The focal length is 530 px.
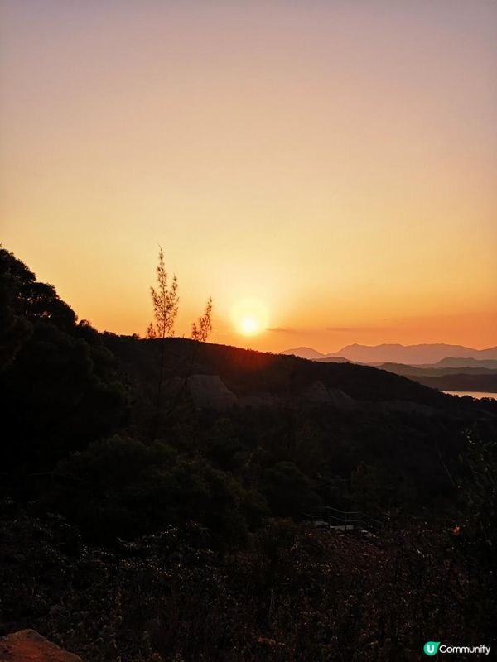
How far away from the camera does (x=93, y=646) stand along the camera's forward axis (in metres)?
5.85

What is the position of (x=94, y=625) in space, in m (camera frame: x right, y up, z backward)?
(-1.81, -3.46, -6.25)

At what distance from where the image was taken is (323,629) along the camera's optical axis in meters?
5.70

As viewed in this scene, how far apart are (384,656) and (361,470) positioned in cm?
2298

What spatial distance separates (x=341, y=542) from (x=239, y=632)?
8204mm

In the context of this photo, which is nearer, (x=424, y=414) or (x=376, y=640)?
(x=376, y=640)

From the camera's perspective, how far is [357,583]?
7.57m

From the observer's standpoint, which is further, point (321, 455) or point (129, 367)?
point (129, 367)

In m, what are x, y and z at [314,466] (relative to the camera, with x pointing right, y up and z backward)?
(3.24, -6.66, -26.20)

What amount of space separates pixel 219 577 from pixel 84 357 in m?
9.86

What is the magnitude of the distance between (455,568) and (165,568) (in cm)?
432

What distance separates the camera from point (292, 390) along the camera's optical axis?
209 ft

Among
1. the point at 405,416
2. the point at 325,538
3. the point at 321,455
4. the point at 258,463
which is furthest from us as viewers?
the point at 405,416

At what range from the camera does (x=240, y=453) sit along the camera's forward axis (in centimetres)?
2311

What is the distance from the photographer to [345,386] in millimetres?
69438

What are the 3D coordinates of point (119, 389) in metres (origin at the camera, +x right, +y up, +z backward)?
(-4.20, -1.90, -17.34)

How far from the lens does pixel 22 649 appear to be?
5.37 meters

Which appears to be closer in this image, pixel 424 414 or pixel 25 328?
pixel 25 328

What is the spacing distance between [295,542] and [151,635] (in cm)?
396

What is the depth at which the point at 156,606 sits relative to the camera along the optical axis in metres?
6.86

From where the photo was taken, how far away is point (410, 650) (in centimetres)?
493

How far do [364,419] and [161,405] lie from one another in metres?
37.1

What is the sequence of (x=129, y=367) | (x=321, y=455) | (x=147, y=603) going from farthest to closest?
(x=129, y=367) → (x=321, y=455) → (x=147, y=603)
